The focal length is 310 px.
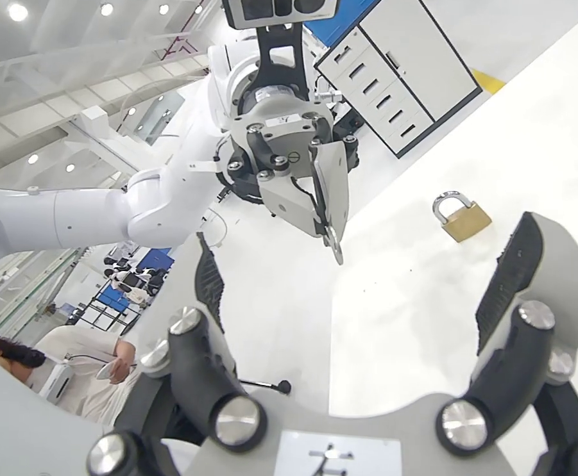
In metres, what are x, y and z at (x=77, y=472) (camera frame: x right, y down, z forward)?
(-0.223, 0.248, 0.345)

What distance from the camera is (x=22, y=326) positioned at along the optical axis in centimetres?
467.8

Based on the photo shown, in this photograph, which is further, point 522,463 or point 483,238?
point 483,238

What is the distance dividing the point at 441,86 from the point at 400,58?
346mm

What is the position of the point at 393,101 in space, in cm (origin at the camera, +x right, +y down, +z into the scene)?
(73.3, -95.8, 198.6)

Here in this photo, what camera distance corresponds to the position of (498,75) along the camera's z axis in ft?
6.063

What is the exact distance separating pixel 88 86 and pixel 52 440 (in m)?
6.673

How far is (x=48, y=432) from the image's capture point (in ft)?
1.186

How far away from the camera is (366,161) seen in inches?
107.31

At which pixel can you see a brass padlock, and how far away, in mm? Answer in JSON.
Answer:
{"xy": [462, 217], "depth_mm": 304}

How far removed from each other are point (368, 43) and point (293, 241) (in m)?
1.862

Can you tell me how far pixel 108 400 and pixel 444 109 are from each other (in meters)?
2.471

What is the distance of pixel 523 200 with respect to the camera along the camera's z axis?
277 millimetres

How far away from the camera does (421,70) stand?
182.8cm

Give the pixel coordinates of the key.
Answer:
(334,251)

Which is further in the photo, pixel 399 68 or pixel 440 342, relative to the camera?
pixel 399 68

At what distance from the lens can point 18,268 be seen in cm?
476.2

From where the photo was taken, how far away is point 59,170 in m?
5.872

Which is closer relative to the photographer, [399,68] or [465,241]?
[465,241]
